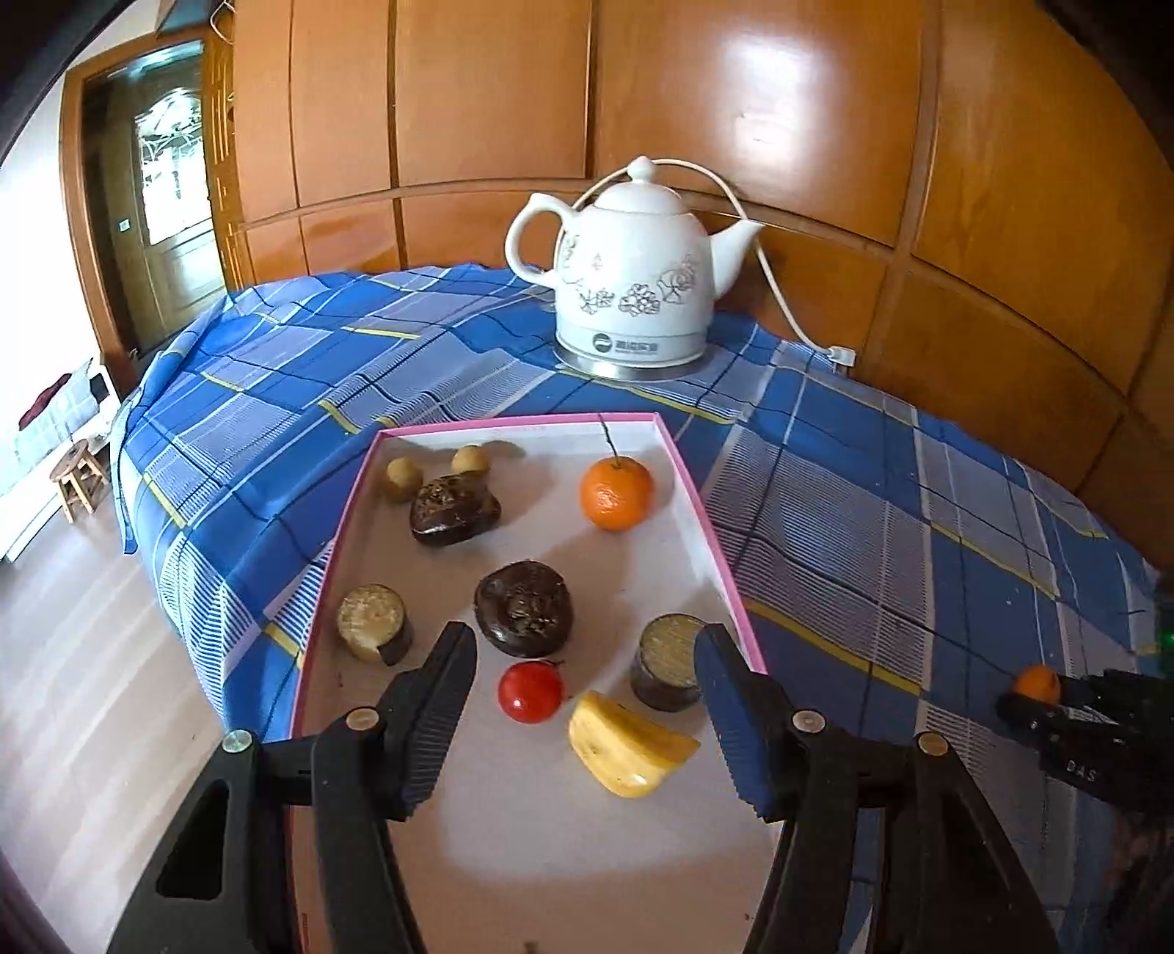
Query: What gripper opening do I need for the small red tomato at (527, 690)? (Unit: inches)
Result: 1.0 inches
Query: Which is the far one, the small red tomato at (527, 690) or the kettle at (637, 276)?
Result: The kettle
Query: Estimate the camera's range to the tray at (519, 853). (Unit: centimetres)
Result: 13.4 centimetres
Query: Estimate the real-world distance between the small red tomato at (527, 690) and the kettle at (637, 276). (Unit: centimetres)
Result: 31.0 centimetres
